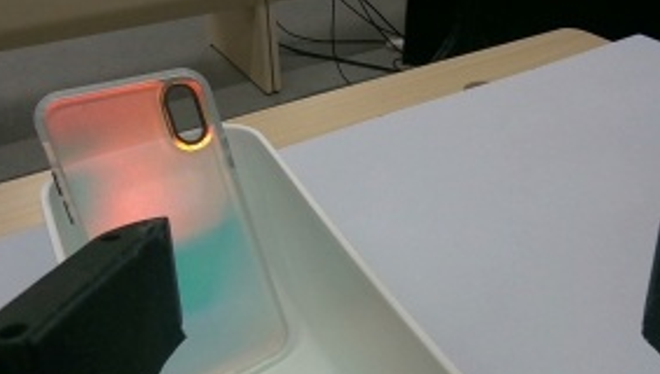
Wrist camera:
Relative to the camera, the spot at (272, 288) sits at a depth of 0.259 meters.
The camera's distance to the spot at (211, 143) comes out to 0.253 meters.
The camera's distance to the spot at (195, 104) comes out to 0.249 meters.
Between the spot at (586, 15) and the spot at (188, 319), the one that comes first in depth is the spot at (188, 319).
